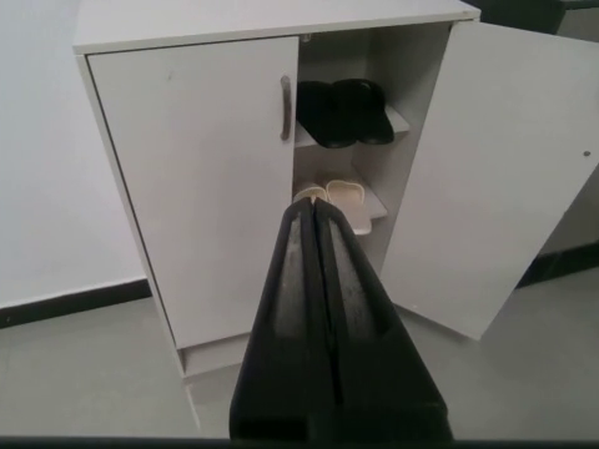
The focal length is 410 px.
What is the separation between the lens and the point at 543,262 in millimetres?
1160

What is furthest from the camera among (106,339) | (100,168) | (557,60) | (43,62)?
(106,339)

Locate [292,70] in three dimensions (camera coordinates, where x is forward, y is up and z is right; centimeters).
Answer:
(51.1, 19.1, -0.9)

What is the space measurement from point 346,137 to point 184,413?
0.69 m

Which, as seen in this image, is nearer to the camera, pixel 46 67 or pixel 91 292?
pixel 46 67

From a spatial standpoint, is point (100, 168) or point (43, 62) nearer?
point (43, 62)

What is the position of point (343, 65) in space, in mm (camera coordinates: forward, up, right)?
(843, 324, 89)

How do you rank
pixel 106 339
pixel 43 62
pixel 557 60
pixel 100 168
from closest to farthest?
1. pixel 557 60
2. pixel 43 62
3. pixel 100 168
4. pixel 106 339

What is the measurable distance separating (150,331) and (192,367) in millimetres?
165

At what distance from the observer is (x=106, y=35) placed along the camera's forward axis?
0.43m

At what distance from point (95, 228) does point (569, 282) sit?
132.1 centimetres

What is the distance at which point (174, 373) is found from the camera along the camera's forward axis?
0.96 m

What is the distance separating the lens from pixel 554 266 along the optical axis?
1.20m

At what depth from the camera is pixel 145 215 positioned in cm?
57.7

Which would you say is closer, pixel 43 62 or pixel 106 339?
pixel 43 62

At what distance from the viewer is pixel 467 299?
0.85 meters

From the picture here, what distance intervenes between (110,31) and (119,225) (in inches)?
22.25

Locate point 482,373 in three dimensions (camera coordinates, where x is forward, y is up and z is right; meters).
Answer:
(1.029, -0.370, 0.452)

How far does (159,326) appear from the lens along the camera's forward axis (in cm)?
103.7

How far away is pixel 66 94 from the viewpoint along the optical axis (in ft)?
2.30

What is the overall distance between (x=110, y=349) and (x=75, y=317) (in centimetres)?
14.5

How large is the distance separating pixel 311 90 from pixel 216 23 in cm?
31.7

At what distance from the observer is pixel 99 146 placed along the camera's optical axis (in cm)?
77.5
